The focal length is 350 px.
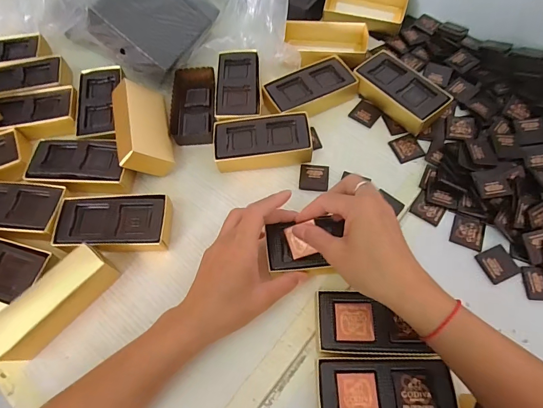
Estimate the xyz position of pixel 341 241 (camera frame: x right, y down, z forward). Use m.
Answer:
(0.060, 0.032, 0.302)

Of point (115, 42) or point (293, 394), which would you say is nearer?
point (293, 394)

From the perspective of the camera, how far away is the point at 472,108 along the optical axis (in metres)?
0.456

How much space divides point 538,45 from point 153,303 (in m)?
0.576

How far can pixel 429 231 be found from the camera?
392 millimetres

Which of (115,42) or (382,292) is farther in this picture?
(115,42)

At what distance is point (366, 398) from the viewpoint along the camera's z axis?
29.3 cm

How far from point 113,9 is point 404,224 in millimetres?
448

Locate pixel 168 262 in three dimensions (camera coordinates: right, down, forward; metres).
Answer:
(-0.113, 0.064, 0.385)

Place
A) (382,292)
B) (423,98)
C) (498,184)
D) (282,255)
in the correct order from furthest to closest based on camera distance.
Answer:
(423,98) → (498,184) → (282,255) → (382,292)

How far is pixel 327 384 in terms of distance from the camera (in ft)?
0.982

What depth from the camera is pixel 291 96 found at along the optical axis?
0.453m

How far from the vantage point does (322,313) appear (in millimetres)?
326

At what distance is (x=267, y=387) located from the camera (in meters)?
0.326

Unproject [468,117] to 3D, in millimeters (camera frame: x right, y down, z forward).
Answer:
(251, -111, 450)

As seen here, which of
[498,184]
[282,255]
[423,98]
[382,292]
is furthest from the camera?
[423,98]

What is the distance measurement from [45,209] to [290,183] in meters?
0.273

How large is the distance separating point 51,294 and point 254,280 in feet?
0.596

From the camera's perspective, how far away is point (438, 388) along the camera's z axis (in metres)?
0.296

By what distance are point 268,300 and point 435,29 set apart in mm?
459

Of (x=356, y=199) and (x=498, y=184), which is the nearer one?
(x=356, y=199)

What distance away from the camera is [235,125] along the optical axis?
0.432 m

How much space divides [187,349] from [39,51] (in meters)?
0.496
